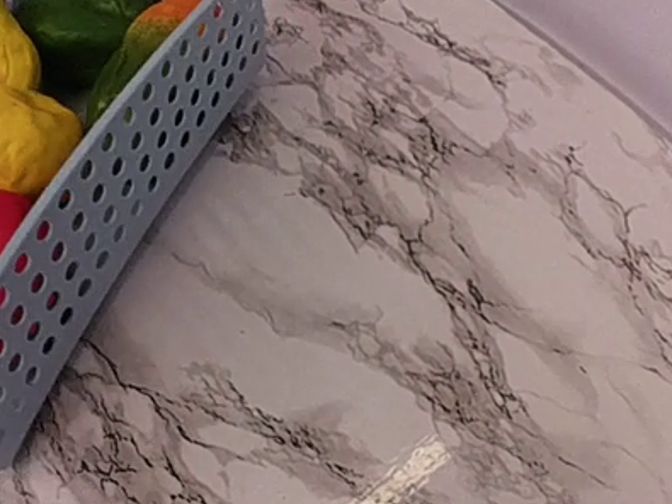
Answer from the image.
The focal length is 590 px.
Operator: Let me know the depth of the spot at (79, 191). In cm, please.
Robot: The depth is 21.1 cm.
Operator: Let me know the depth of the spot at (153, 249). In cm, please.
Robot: The depth is 28.6 cm.
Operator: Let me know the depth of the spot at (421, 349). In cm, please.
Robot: The depth is 26.2 cm.
